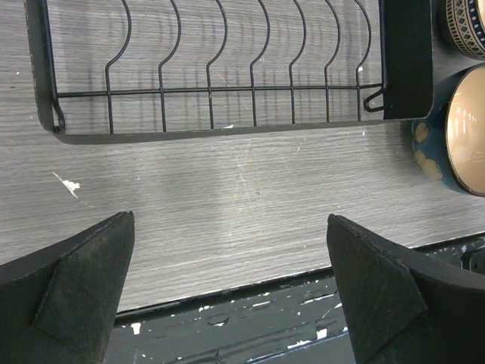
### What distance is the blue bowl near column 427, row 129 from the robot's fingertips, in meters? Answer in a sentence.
Measured at the fingertips, my distance to the blue bowl near column 427, row 129 is 0.244 meters.

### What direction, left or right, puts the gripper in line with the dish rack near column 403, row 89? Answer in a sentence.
To bring the tool in line with the dish rack near column 403, row 89, nudge it right.

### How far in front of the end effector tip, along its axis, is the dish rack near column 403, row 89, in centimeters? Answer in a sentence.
The along-axis distance from the fingertips to the dish rack near column 403, row 89 works out to 16.9 centimeters.

